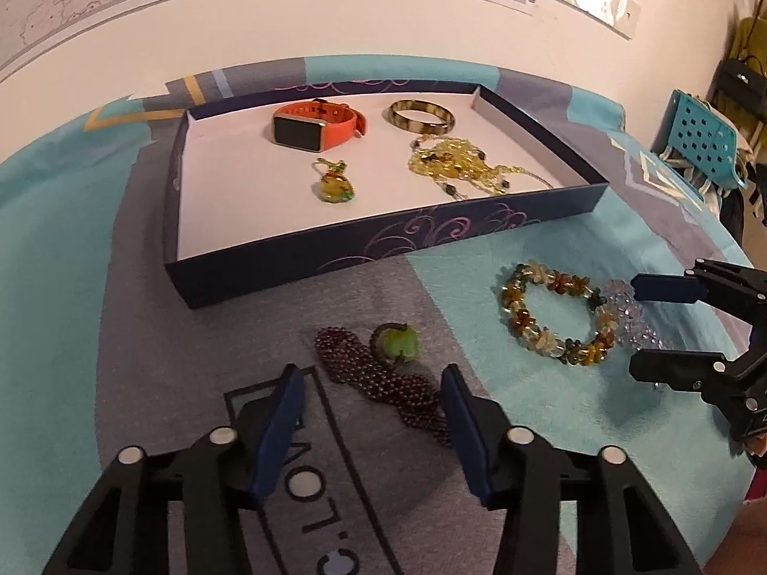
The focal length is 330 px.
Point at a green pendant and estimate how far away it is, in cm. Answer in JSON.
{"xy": [395, 344], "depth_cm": 13.1}
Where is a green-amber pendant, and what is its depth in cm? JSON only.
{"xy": [334, 186], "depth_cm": 18.7}
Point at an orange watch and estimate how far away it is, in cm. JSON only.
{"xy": [315, 123], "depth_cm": 20.3}
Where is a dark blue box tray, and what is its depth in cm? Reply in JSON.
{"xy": [368, 252], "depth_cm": 15.8}
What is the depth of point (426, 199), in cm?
20.1
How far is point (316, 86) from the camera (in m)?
0.24
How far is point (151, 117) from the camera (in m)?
0.24
